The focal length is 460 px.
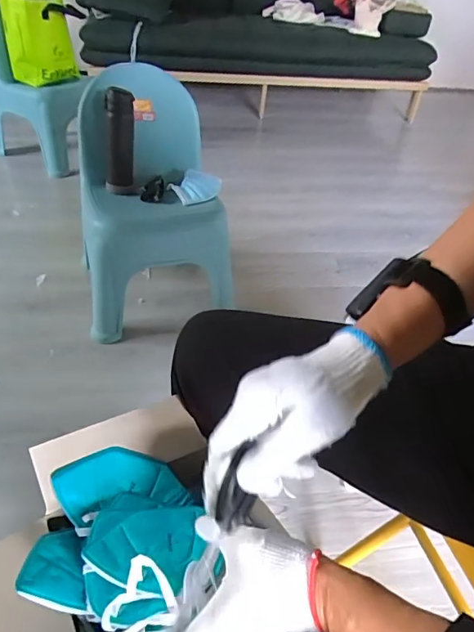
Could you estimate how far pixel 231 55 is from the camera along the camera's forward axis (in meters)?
2.433

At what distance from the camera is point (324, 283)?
1534mm

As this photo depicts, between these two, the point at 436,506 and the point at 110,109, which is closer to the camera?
the point at 436,506

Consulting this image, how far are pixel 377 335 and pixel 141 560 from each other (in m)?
0.266

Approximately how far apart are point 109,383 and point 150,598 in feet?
2.407

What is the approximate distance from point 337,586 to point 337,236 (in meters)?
1.635

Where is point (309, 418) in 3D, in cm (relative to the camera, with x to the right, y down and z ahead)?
(5.2, 7.3, 32.6)

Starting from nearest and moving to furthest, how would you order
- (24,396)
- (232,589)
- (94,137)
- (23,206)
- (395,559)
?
(232,589), (395,559), (24,396), (94,137), (23,206)

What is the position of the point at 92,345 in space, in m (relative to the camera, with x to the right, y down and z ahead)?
(-0.371, 0.076, 1.161)

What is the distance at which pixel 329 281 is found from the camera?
5.057ft

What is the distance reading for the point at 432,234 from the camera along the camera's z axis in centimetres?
202.2

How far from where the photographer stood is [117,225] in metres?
1.021

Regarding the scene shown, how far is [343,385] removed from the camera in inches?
13.16

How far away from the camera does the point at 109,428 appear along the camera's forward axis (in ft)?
1.686

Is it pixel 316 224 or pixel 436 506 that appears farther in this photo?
pixel 316 224

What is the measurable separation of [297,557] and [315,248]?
1.486 metres

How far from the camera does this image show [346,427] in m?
0.334

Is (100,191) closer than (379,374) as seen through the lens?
No

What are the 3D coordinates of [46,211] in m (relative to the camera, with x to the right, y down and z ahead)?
(-0.712, -0.391, 1.697)

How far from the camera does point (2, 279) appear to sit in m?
1.371

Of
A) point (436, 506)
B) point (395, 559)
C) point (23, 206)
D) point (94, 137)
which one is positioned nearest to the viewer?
point (436, 506)

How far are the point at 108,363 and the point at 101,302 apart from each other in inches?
6.02
